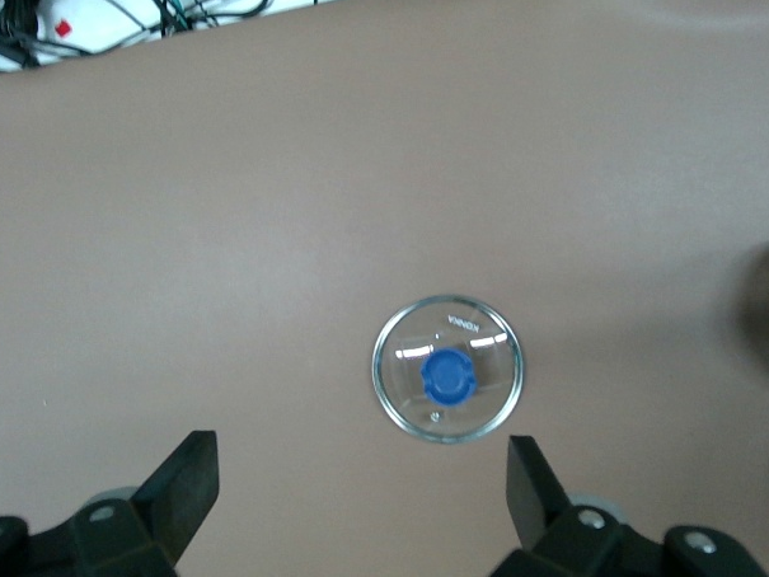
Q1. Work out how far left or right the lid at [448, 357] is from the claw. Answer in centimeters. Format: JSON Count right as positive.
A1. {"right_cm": 6.7}

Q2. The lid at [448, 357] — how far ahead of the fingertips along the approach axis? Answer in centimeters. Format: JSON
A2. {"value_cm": 35.7}

